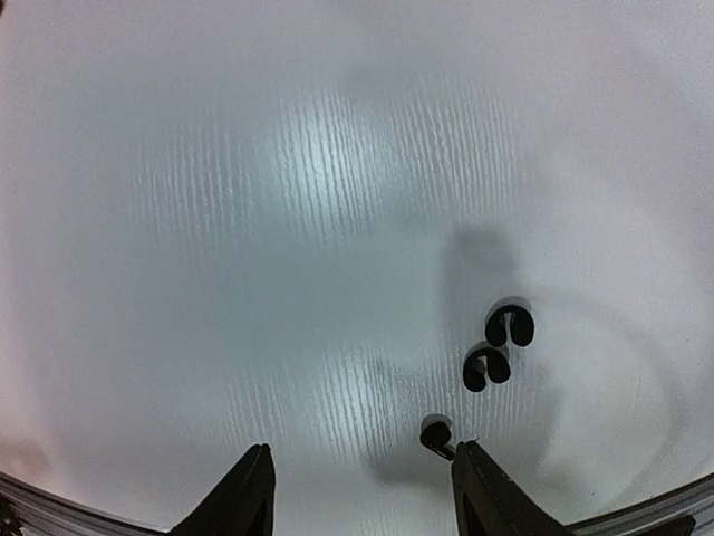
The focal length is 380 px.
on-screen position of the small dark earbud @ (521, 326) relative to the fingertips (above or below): above
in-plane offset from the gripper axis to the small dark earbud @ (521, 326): right 8.6 cm / down 2.0 cm
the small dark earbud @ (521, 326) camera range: 18.8 cm
